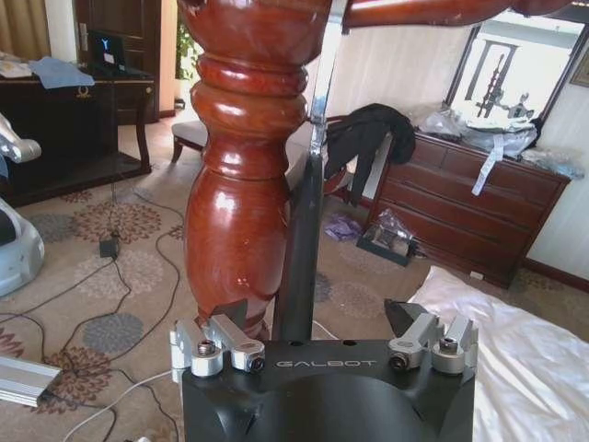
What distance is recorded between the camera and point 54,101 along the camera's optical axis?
225.4cm

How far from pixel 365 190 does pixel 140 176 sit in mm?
1966

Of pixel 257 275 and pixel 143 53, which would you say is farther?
pixel 143 53

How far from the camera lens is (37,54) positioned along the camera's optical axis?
11.565 ft

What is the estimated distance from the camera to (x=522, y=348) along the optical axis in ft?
3.72

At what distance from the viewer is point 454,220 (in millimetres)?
2714

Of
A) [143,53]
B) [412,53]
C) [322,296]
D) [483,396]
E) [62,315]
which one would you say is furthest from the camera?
[143,53]

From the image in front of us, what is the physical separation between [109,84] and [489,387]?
2841 millimetres

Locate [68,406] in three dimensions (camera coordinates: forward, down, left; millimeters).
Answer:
(1320, 666, 838)

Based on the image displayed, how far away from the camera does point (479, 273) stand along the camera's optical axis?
2.75m

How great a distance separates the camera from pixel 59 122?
2518 millimetres

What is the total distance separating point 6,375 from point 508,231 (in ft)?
9.52

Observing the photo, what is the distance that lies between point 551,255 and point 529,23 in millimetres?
1757

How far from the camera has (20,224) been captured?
64.32 inches

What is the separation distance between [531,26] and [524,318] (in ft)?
7.27

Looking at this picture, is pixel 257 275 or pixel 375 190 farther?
pixel 375 190

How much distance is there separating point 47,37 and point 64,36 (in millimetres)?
269

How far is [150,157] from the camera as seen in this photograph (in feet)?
11.57

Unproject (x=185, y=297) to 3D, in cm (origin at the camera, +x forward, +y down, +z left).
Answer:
(193.4, 38.7, 59.3)

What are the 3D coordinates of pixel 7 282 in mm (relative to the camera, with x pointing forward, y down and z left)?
(1668, 263, 1341)

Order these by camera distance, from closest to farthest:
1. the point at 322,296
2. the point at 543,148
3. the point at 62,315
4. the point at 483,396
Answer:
the point at 483,396 → the point at 62,315 → the point at 322,296 → the point at 543,148

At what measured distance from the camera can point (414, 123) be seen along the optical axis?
2.69 m

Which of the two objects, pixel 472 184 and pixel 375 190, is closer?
pixel 472 184
